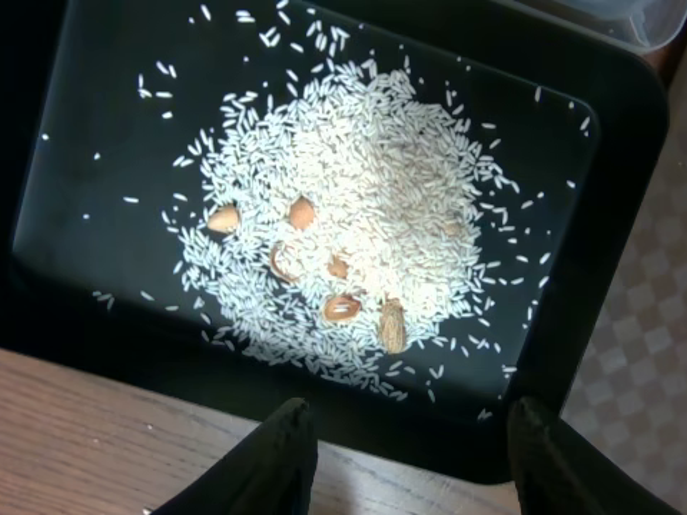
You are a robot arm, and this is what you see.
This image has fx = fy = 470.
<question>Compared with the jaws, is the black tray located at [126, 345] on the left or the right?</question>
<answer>left</answer>
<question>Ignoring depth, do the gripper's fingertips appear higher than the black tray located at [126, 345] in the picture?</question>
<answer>no</answer>
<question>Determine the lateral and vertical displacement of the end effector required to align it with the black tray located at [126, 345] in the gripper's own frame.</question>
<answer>left by 12.9 cm, down by 5.7 cm</answer>
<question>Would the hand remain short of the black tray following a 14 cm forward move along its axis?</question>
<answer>no</answer>
